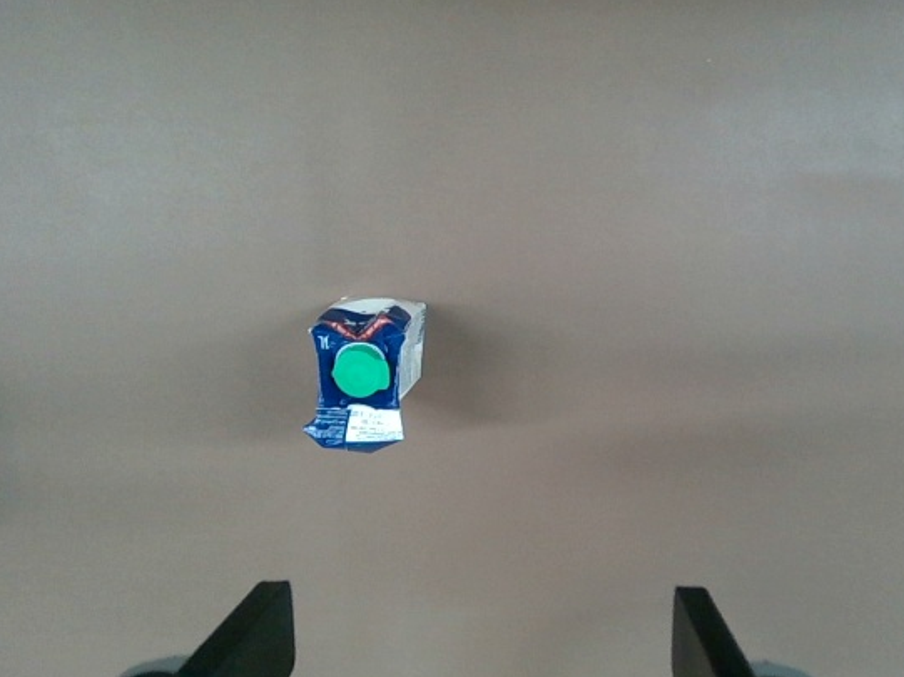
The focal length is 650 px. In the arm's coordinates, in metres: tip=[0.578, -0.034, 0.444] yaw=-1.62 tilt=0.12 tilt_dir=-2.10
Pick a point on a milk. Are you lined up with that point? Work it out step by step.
Milk: pixel (356, 376)
Spot straight below the gripper: (463, 350)
Error right in the image ≈ -0.069 m
Error up in the image ≈ 0.013 m (as if seen from straight overhead; perspective puts the point's pixel below the landing spot)
Image right, in the arm's axes = (cos(yaw), sin(yaw)) = (cos(-1.62), sin(-1.62)) = (-0.049, -0.999)
Image up, in the arm's axes = (-sin(yaw), cos(yaw)) = (0.999, -0.049)
Move = error right × image right + error up × image up = -0.069 × (-0.049, -0.999) + 0.013 × (0.999, -0.049) = (0.016, 0.068) m
Target = tip + move = (0.578, -0.034) + (0.016, 0.068) = (0.594, 0.034) m
Distance to move = √(0.016² + 0.068²) = 0.070 m
Lined up (within 0.02 m)? 0.070 ≥ 0.02, so no
